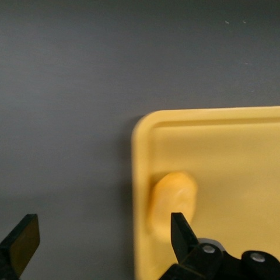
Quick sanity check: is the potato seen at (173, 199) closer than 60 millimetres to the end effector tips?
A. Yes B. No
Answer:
B.
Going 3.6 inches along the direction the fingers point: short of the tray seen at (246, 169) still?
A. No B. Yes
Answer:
B.
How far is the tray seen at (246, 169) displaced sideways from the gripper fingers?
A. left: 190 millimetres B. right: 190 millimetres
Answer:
B.
